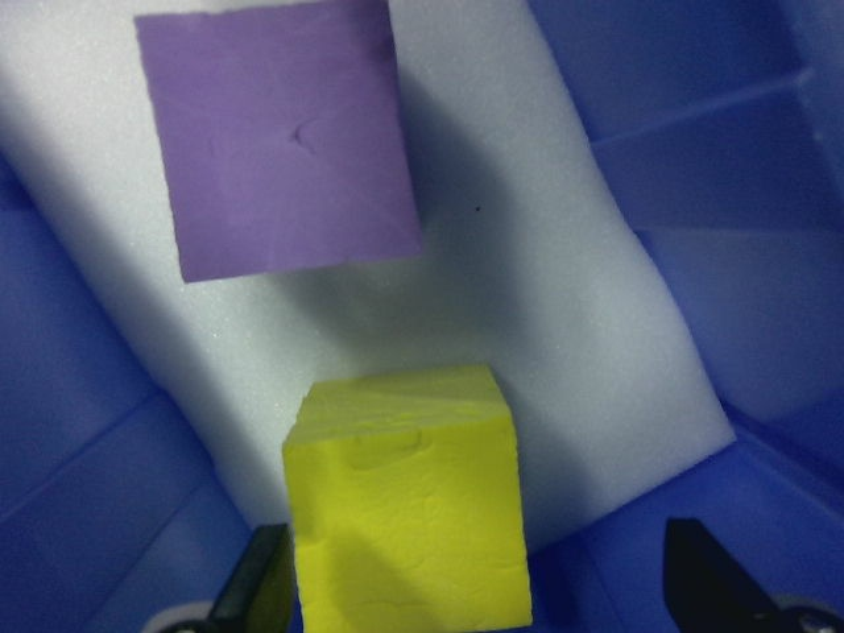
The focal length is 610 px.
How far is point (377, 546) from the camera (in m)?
0.158
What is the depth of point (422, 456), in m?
0.154
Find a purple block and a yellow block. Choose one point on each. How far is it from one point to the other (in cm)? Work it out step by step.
Purple block: at (276, 139), depth: about 13.9 cm
Yellow block: at (406, 501), depth: about 15.6 cm
Offset in the image plane: about 9.3 cm
Depth offset = 15.6 - 13.9 = 1.7 cm
Distance = sqrt(offset in the image plane^2 + depth offset^2) = sqrt(9.3^2 + 1.7^2) = 9.5 cm
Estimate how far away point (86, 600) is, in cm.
14.0
